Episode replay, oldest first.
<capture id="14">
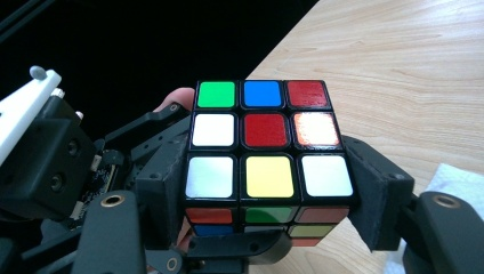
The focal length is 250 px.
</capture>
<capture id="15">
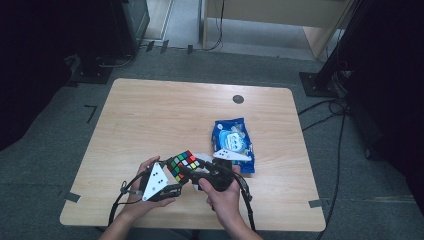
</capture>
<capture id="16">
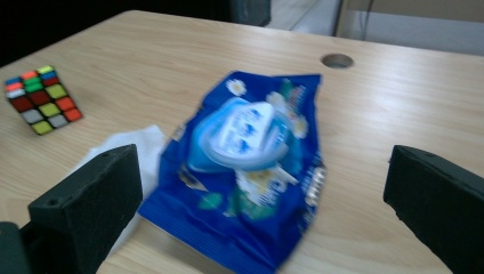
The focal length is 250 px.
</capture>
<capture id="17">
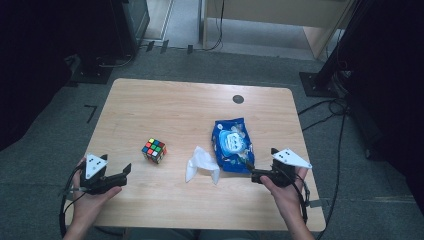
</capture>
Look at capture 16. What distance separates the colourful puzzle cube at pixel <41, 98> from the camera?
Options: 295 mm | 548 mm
295 mm
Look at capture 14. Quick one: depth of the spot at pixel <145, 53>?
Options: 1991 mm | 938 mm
938 mm
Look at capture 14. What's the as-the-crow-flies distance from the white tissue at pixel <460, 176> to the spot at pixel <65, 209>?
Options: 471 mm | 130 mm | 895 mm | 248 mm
248 mm
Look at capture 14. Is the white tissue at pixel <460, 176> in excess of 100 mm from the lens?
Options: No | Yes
Yes
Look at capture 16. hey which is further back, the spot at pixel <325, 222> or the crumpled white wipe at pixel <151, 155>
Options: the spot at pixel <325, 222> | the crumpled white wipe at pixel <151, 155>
the crumpled white wipe at pixel <151, 155>
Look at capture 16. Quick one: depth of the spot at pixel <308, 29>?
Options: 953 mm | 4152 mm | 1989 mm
1989 mm
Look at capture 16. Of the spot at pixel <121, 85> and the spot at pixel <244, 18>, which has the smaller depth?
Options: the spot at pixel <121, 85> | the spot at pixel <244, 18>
the spot at pixel <121, 85>
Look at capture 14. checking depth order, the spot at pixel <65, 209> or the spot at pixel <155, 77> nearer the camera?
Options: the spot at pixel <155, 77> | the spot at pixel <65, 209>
the spot at pixel <65, 209>
